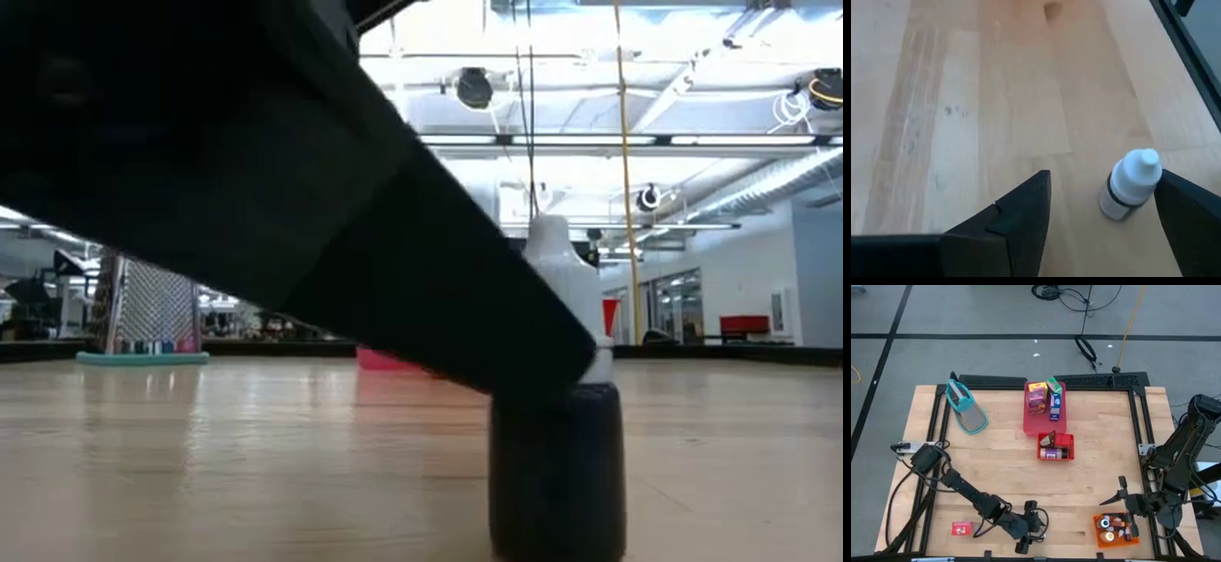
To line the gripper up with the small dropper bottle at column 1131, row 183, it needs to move 10 mm to the right.
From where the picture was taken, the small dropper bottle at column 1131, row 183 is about 96 mm away.
